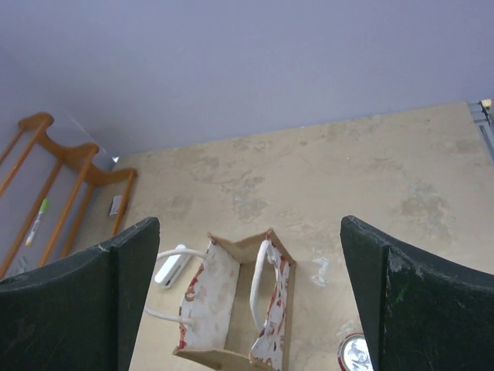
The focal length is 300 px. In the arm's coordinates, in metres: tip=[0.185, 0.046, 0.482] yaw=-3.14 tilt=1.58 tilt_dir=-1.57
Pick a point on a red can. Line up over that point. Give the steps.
Red can: pixel (353, 357)
Spot straight below the gripper: (342, 357)
Error right in the image ≈ 0.014 m
Error up in the image ≈ -0.001 m
Image right, in the arm's axes = (cos(yaw), sin(yaw)) = (cos(-3.14), sin(-3.14)) = (-1.000, -0.002)
Image up, in the arm's axes = (-sin(yaw), cos(yaw)) = (0.002, -1.000)
Move = error right · image right + error up · image up = 0.014 · (-1.000, -0.002) + (-0.001) · (0.002, -1.000) = (-0.014, 0.001) m
Target = tip + move = (0.185, 0.046) + (-0.014, 0.001) = (0.171, 0.047) m
Length of the move = √((-0.014)² + 0.001²) = 0.014 m
Lined up before moving (within 0.02 m)? 0.014 < 0.02, so yes
